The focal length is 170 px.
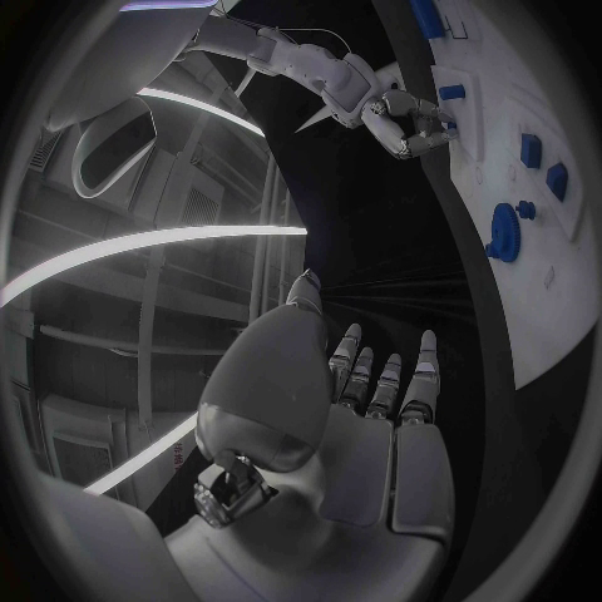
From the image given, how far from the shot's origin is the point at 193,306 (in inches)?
69.35

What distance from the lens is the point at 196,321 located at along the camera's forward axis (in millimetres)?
2009

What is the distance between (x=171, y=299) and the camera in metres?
1.575

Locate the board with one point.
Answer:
[552,312]

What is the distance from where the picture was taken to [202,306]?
183.7 centimetres
